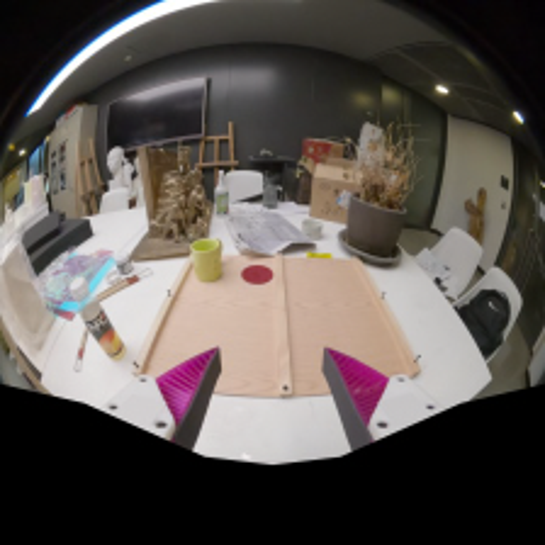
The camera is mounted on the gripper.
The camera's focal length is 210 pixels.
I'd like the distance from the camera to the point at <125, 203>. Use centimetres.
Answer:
156.7 cm.
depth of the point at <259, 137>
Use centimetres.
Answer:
216.5 cm.
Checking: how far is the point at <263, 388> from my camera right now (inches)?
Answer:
12.8 in.
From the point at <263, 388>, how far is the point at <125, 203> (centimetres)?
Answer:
204.7 cm.
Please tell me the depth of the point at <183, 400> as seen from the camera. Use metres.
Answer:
0.082 m.
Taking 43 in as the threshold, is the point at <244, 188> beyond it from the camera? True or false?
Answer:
True.
